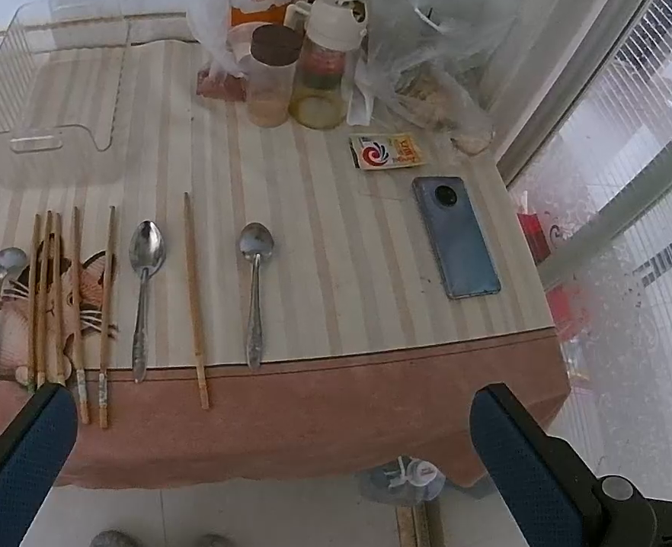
> How far is it from pixel (250, 521) over to pixel (209, 351) (millimeters)? Roughly is fine. Digits only.
784
> Which sits in front relative to the camera, pixel (152, 157) or pixel (250, 521)?
pixel (152, 157)
> What's the range from the camera to pixel (617, 420) (millimeters)? Roughly is fine. Digits only.
544
> Estimate how far from the lens pixel (209, 351) is. In millimeters, please. Roughly is fine. Digits only.
412
